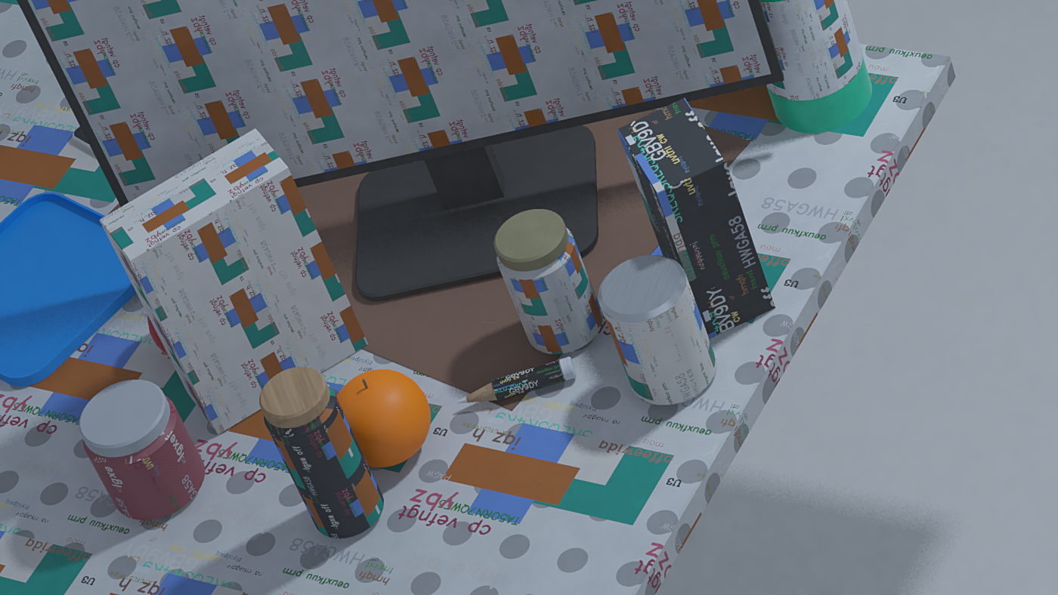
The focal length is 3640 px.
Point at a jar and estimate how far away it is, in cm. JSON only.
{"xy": [321, 452], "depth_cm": 291.3}
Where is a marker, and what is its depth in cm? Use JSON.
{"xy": [524, 381], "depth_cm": 303.5}
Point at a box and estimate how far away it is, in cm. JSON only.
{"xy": [234, 277], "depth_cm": 303.2}
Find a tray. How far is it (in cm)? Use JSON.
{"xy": [54, 285], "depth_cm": 331.1}
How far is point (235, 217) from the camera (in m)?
2.998
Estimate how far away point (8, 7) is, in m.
3.635
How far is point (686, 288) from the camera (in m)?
2.933
